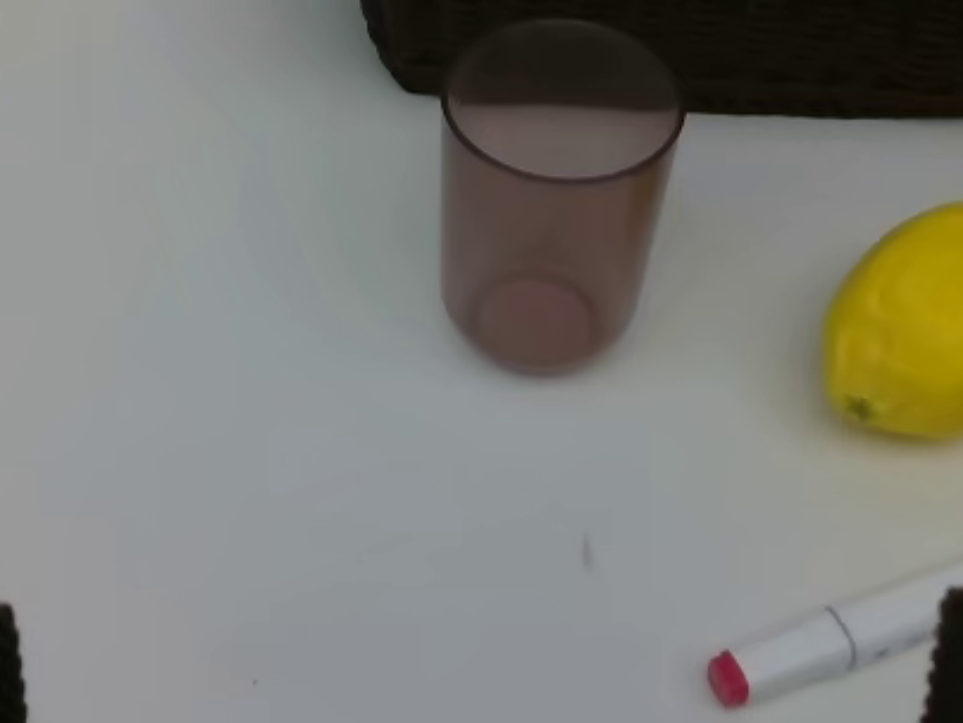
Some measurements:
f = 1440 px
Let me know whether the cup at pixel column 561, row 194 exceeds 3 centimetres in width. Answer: yes
